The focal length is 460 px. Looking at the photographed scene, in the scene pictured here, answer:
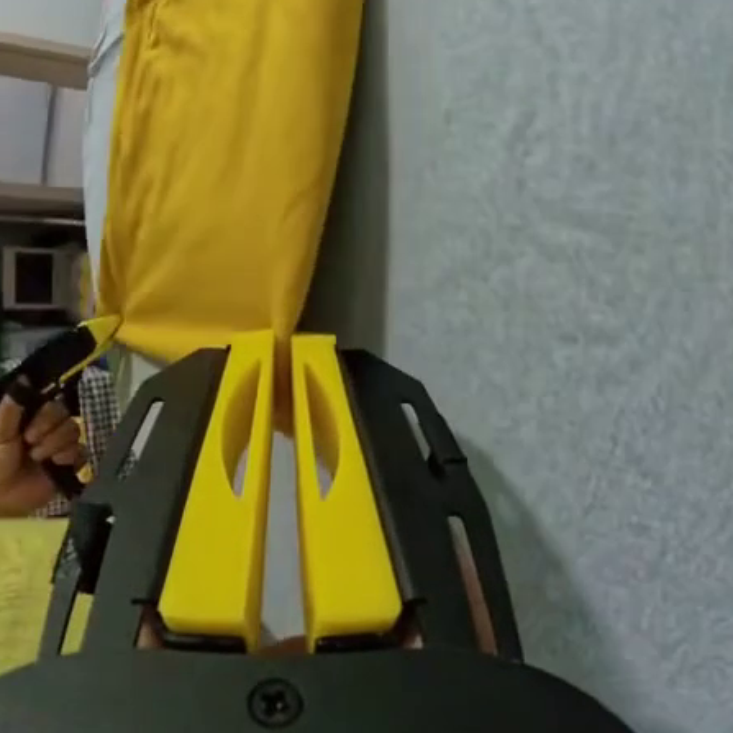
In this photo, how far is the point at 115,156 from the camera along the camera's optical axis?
0.436 metres

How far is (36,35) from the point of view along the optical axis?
1.986m

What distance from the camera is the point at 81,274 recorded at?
6.127ft

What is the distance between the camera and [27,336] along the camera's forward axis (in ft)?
5.515

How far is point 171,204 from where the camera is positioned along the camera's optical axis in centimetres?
33.9

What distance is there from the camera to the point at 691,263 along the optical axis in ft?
0.412

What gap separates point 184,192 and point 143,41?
0.825 feet

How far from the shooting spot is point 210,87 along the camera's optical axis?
0.958 ft

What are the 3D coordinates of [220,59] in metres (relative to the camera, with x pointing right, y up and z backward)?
(-0.101, 0.228, -0.283)

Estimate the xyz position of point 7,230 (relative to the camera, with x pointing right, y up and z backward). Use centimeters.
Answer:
(-201.3, 78.5, -200.7)

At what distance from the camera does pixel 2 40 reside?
1.798 metres

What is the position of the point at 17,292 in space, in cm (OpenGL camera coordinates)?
(-172.9, 37.2, -183.3)

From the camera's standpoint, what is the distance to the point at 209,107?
0.296m
